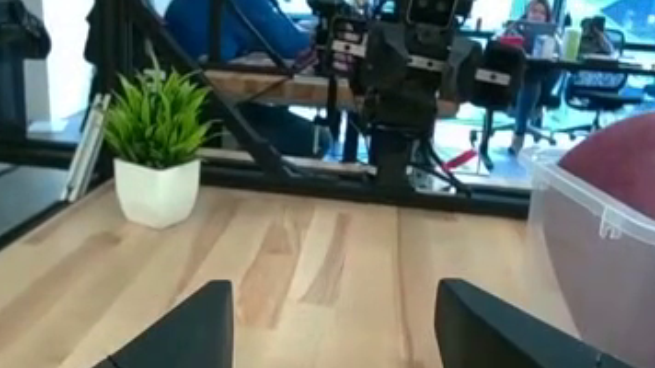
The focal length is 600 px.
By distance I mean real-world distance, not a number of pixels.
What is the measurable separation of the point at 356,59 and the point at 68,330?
361mm

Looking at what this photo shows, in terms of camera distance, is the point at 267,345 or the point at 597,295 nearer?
the point at 597,295

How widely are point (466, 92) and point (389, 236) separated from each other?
0.179 m

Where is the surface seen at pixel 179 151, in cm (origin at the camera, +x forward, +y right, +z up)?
(60.9, -15.3, 3.3)

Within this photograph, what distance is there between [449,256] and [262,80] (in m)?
1.270

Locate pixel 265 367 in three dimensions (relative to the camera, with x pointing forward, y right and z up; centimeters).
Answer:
(40.7, -4.3, -12.7)

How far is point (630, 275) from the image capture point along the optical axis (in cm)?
32.2

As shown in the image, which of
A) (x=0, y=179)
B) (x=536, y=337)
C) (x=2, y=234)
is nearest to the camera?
(x=536, y=337)

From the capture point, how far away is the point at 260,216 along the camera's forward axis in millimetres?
688

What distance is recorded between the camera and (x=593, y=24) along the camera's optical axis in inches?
149.58

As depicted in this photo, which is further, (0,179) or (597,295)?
(0,179)

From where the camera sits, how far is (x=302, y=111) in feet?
6.276

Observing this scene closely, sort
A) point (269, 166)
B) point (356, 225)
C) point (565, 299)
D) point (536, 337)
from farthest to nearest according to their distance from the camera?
point (269, 166) > point (356, 225) > point (565, 299) > point (536, 337)

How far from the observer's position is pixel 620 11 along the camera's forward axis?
3783 mm

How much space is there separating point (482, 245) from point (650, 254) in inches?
14.18

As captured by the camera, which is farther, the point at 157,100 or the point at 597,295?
the point at 157,100

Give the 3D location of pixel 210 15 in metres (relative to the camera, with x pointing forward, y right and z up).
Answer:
(1.868, -0.367, 0.522)

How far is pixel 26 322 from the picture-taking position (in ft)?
1.408

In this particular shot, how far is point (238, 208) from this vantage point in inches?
27.89

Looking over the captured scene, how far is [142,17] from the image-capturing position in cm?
74.2

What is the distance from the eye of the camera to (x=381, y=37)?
0.568 meters

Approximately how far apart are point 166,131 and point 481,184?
42.9 centimetres

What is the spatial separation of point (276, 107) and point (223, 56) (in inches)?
10.07
